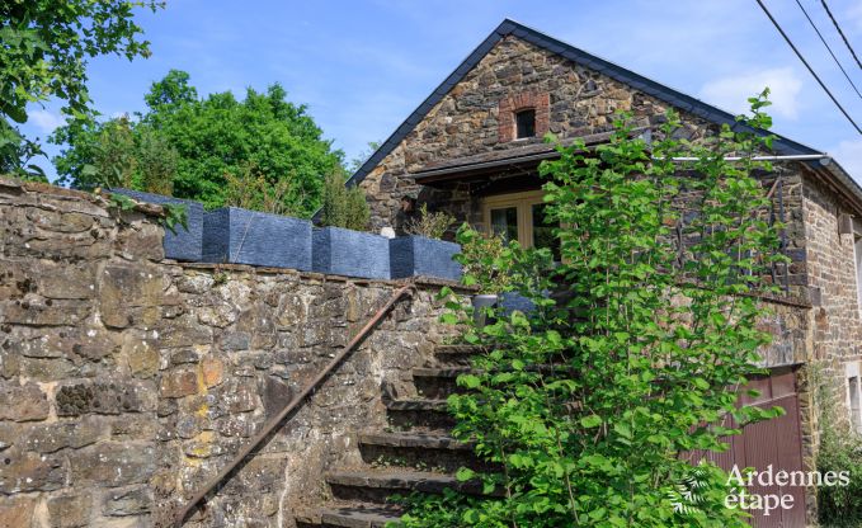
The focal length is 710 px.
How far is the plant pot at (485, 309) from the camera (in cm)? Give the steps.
Opposite edges: (483, 294), (483, 326)
True span: about 29.1 cm
Span in the image = 326 - 294 = 32 px
Distance from the camera = focal length * true span / span in the image = 710 * 29.1 / 32 = 645.7 cm
